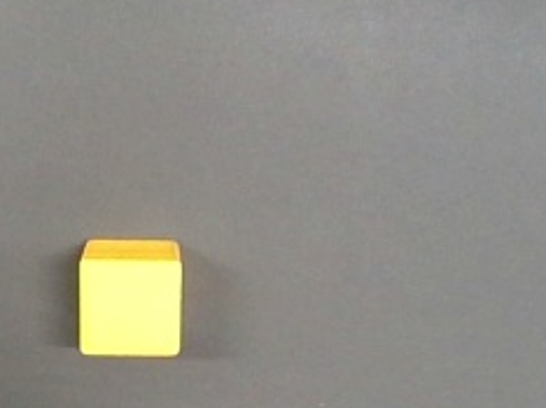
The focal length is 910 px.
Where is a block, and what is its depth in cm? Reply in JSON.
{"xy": [127, 276], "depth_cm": 44.5}
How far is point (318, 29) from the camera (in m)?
0.469
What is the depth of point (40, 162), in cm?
48.2
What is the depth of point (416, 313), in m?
0.505
